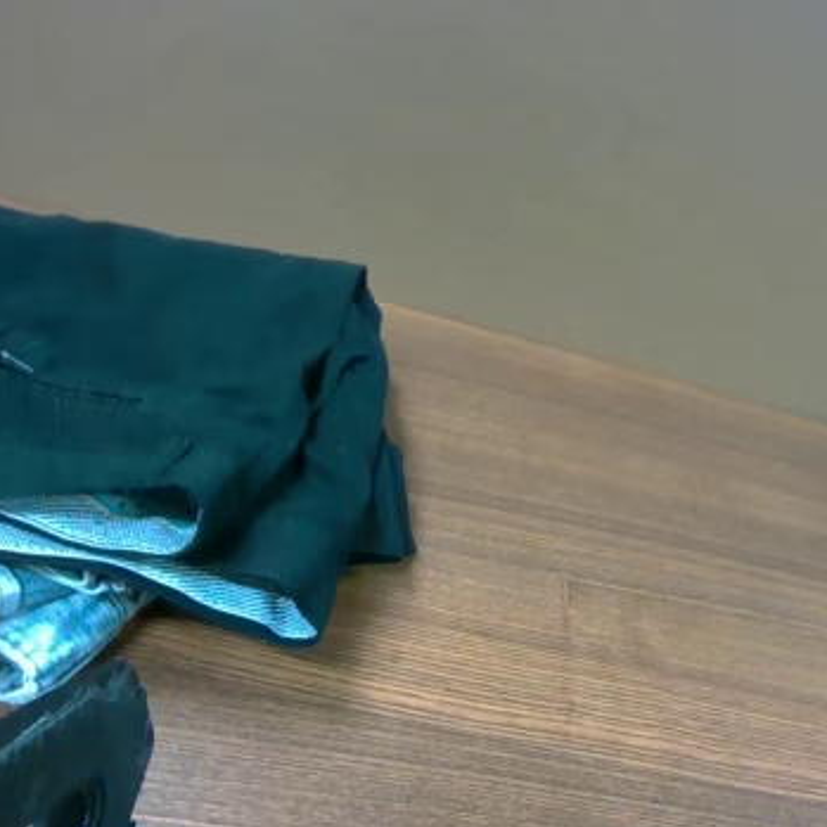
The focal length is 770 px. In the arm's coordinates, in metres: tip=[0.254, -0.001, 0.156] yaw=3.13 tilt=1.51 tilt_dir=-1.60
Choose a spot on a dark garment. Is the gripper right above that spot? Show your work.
Dark garment: at (17, 354)
Going straight down, the gripper lands: below the image
Offset right in the image ≈ -0.179 m
Offset up in the image ≈ 0.213 m
Image right, in the arm's axes = (cos(yaw), sin(yaw)) = (cos(3.13), sin(3.13)) = (-1.000, 0.012)
Image up, in the arm's axes = (-sin(yaw), cos(yaw)) = (-0.012, -1.000)
Move = offset right × image right + offset up × image up = -0.179 × (-1.000, 0.012) + 0.213 × (-0.012, -1.000) = (0.176, -0.215) m
Goal = tip + move = (0.254, -0.001) + (0.176, -0.215) = (0.430, -0.216) m
Length of the move = √(0.176² + (-0.215)²) = 0.278 m
Lined up (within 0.02 m)? 0.278 ≥ 0.02, so no
